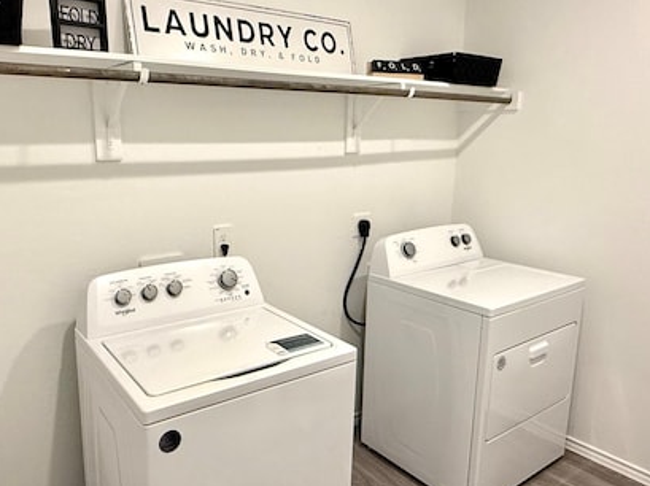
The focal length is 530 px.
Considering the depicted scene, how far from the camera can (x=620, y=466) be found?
232 cm

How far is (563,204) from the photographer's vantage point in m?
2.37

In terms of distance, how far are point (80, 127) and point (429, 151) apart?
1629mm

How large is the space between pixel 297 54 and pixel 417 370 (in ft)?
4.19

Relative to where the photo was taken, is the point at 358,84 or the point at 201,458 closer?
the point at 201,458

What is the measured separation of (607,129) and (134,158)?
1.81 meters

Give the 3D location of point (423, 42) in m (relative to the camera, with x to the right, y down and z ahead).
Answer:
(0.43, -0.90, 2.45)

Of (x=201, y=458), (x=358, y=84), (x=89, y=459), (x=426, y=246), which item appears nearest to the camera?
(x=201, y=458)

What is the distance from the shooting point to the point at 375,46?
2.26 metres

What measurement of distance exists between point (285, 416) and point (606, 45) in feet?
6.18

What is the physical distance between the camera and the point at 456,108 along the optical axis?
2.67 metres

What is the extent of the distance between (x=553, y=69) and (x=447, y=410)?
4.84ft

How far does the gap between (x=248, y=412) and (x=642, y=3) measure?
2.02 metres

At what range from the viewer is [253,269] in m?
1.99

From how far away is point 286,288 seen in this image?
84.4 inches

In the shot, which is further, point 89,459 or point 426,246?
point 426,246

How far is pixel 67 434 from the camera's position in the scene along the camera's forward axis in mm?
1649

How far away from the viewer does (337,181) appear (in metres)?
2.23

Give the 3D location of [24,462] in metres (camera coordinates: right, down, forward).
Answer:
(-0.94, 0.69, 1.58)

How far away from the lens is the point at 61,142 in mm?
1503

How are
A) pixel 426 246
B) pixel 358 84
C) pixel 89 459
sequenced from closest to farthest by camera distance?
1. pixel 89 459
2. pixel 358 84
3. pixel 426 246

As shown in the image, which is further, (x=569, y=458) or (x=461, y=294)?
(x=569, y=458)

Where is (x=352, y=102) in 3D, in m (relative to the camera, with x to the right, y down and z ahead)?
(0.10, -0.57, 2.20)
